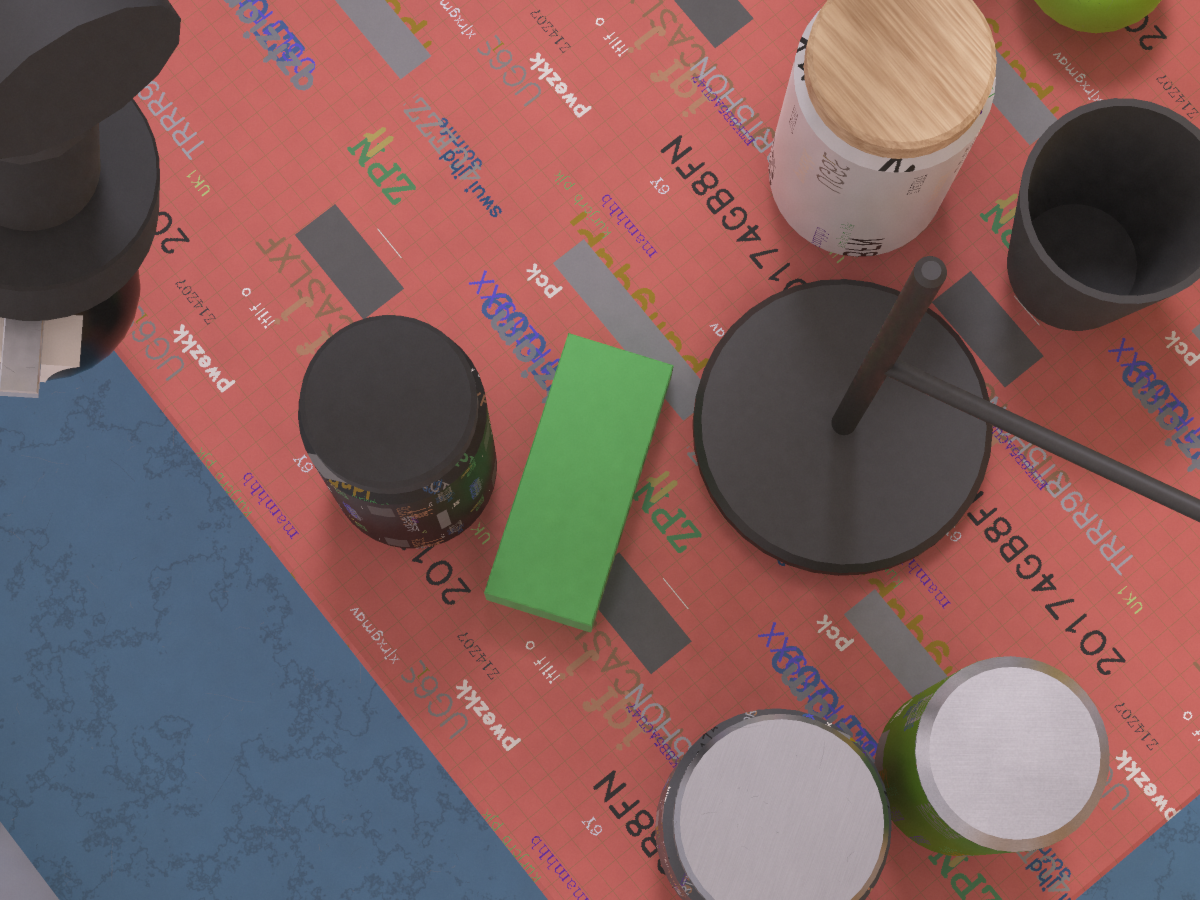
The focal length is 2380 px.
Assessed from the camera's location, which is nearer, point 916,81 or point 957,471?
point 916,81

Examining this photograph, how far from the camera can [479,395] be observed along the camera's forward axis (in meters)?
0.830

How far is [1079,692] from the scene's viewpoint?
2.654 feet

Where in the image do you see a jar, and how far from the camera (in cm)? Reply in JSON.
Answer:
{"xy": [774, 813], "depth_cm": 81.4}

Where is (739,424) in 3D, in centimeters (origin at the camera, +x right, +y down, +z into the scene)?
(5.5, -1.0, 93.3)

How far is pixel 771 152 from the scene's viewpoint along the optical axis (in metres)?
0.949

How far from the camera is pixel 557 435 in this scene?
0.921m

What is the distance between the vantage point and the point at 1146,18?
38.57 inches

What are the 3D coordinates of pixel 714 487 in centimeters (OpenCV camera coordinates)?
(4.5, 1.5, 92.9)

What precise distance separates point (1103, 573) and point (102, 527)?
1.096 metres

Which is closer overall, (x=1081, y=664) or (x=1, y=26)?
(x=1, y=26)

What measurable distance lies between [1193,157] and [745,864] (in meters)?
0.312

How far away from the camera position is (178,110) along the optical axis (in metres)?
0.969

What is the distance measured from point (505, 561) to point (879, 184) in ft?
0.663

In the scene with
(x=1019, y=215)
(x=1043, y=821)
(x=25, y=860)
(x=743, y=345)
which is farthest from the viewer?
(x=25, y=860)

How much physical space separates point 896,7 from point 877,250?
138 millimetres

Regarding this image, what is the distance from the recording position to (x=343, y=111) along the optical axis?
96.9cm

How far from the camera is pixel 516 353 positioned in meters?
0.952
